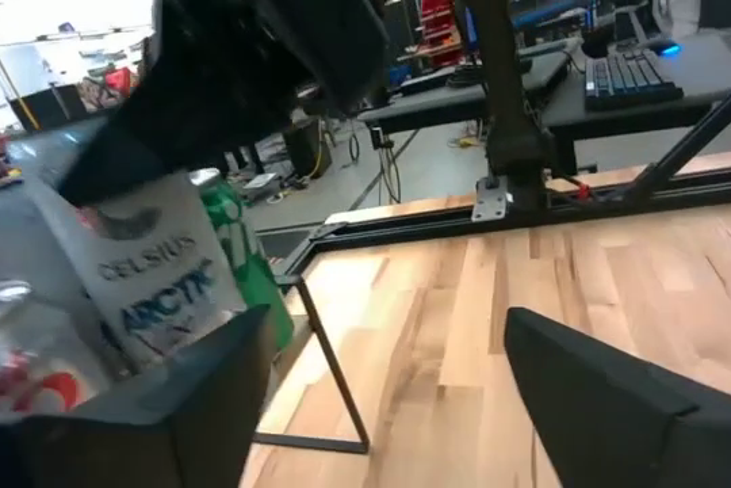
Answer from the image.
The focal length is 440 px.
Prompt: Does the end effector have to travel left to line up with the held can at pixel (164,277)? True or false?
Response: True.

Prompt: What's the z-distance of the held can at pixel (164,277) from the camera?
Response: 17.6 cm.

